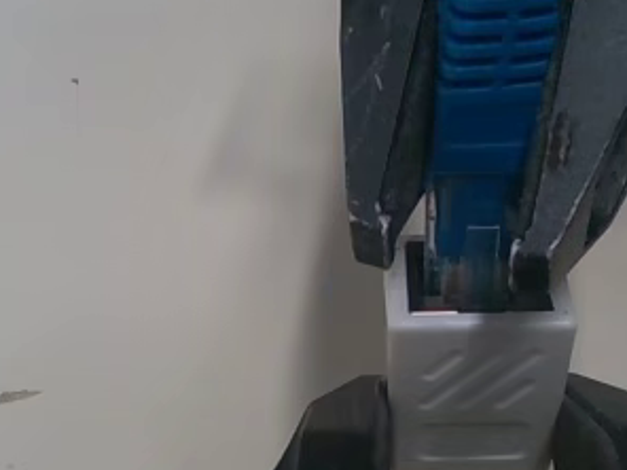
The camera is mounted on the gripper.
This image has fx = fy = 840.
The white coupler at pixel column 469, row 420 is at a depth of 0.089 metres.
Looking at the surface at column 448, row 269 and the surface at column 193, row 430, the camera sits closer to the surface at column 448, row 269.
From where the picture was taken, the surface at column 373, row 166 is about 0.081 metres away.
